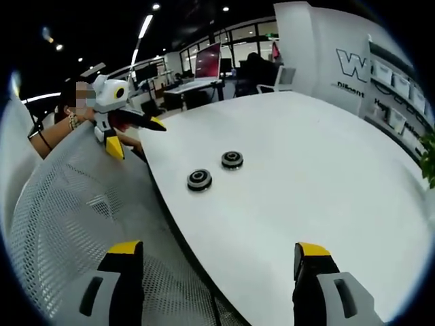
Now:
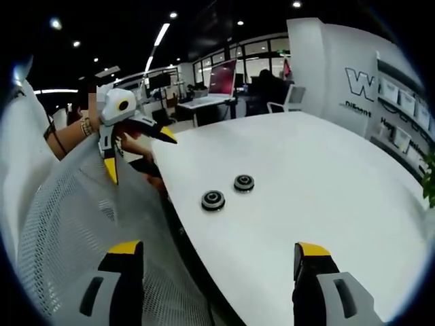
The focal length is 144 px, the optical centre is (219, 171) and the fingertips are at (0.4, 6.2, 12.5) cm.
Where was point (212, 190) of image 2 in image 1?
[198, 169]
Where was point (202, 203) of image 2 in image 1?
[188, 183]
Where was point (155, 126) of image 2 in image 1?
[145, 116]
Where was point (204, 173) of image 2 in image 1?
[192, 154]
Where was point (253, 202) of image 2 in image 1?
[242, 180]
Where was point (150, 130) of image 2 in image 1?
[140, 120]
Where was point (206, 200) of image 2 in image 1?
[192, 180]
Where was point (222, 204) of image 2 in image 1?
[209, 183]
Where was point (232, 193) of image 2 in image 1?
[219, 171]
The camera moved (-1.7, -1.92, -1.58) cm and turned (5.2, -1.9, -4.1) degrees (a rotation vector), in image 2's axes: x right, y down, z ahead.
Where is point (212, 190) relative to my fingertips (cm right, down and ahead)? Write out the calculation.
Same point in image 1: (198, 169)
Lens distortion: small
Corrected for the turn = (198, 169) rotated by (-5.2, 1.9, 4.1) degrees = (203, 181)
Parallax in x = 203 - 212 = -9 px, too small to triangulate
Estimated depth ≈ 28.3 cm
Right of the camera = (x - centre x) × depth / focal length = (212 - 219) × 28.3 / 144 = -1.4 cm
Down from the camera = (y - centre y) × depth / focal length = (190 - 171) × 28.3 / 144 = 3.7 cm
Offset = (right, down, depth) - fingertips = (-1.4, 3.7, 28.3) - (0.4, 6.2, 12.5) = (-1.8, -2.5, 15.8) cm
If I closed now, would that point be between the fingertips? no
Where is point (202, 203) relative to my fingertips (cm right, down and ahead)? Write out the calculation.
Same point in image 1: (188, 183)
Lens distortion: small
Corrected for the turn = (188, 183) rotated by (-5.2, 1.9, 4.1) degrees = (191, 194)
Parallax in x = 191 - 202 = -11 px
Pixels from centre = 191 - 219 = -28 px
Depth = (focal length × move right - pixels from centre × move ahead) / parallax = (144 × (-1.7) - (-28) × (-1.58)) / (-11) = (-244.8 - 44.24) / (-11) = -289.04 / (-11) = 26.3 cm
Right of the camera = (x - centre x) × depth / focal length = (202 - 219) × 26.3 / 144 = -3.1 cm
Down from the camera = (y - centre y) × depth / focal length = (203 - 171) × 26.3 / 144 = 5.8 cm
Offset = (right, down, depth) - fingertips = (-3.1, 5.8, 26.3) - (0.4, 6.2, 12.5) = (-3.5, -0.4, 13.8) cm
If I closed now, would that point be between the fingertips? no
